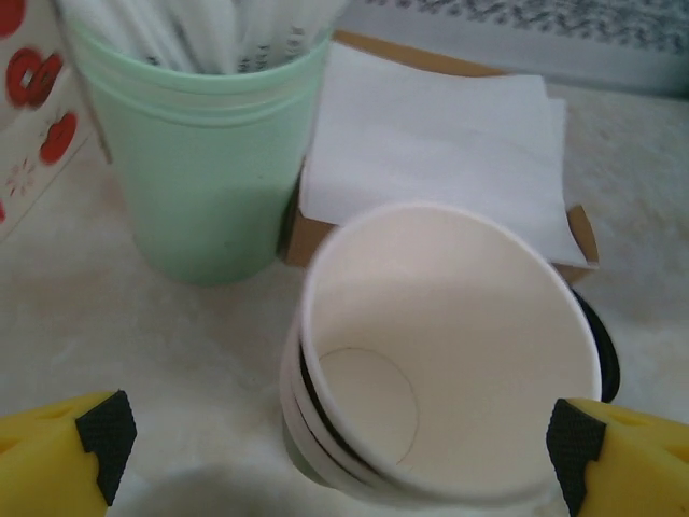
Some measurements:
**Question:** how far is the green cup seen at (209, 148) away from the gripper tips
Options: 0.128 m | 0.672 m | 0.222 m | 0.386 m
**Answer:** 0.128 m

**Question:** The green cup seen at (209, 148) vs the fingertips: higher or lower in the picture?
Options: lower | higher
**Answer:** higher

